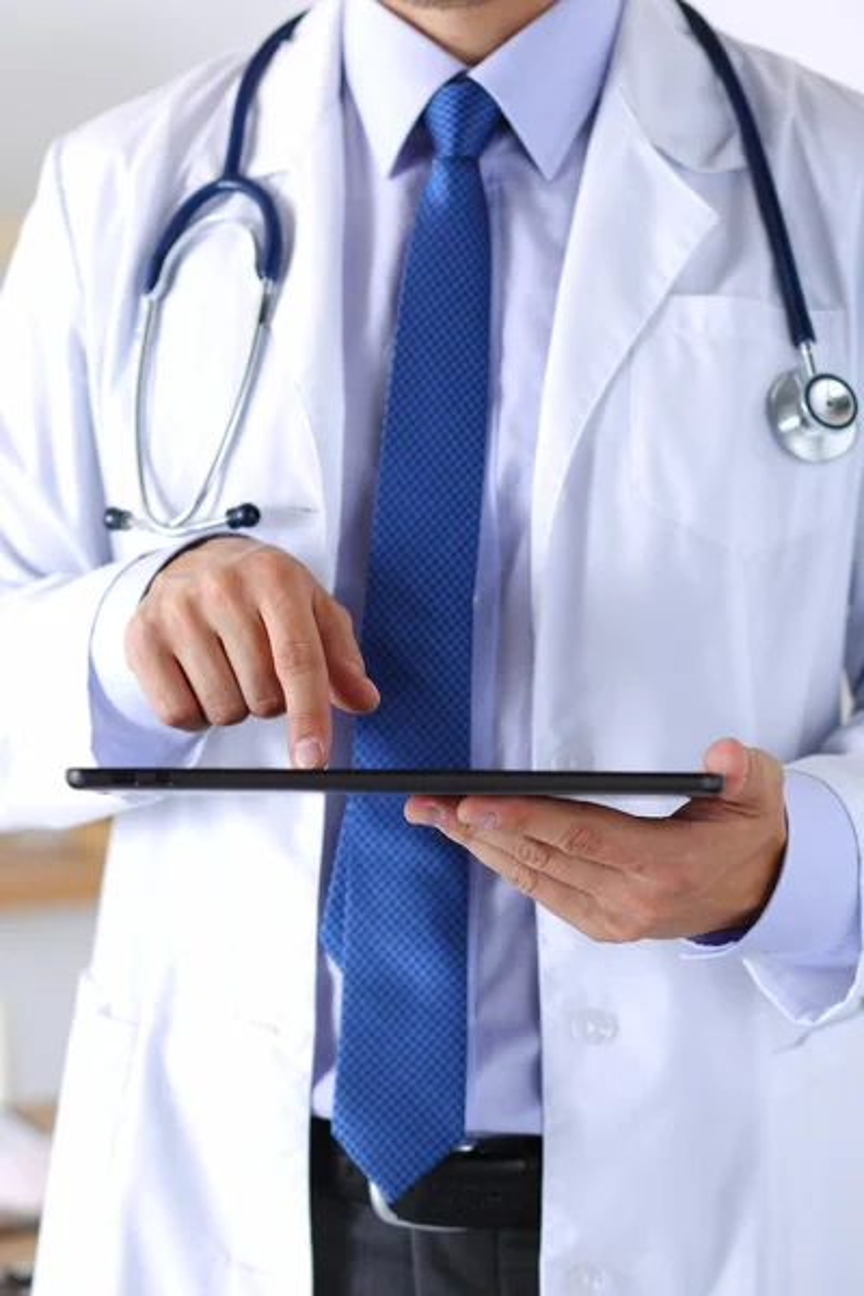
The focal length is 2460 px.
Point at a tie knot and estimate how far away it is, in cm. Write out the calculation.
Location: (461, 119)
Opposite edges: (452, 156), (471, 81)
Size in pixels = √((471 - 452)² + (156 - 81)²) = 77 px
True size ≈ 3.6 cm
Distance from the camera = focal length · true size / size in pixels = 2460 · 3.6 / 77 = 115.0 cm
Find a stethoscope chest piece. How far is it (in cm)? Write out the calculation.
Location: (813, 415)
Opposite edges: (783, 376), (843, 454)
Size in pixels = √((843 - 783)² + (454 - 376)²) = 98 px
True size ≈ 4.4 cm
Distance from the camera = focal length · true size / size in pixels = 2460 · 4.4 / 98 = 110.4 cm
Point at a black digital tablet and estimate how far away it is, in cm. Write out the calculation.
Location: (411, 780)
Opposite edges: (68, 780), (722, 787)
Size in pixels = √((722 - 68)² + (787 - 780)²) = 654 px
True size ≈ 23.3 cm
Distance from the camera = focal length · true size / size in pixels = 2460 · 23.3 / 654 = 87.6 cm
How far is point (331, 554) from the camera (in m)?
1.106
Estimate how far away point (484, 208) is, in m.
1.137
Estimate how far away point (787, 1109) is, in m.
1.087
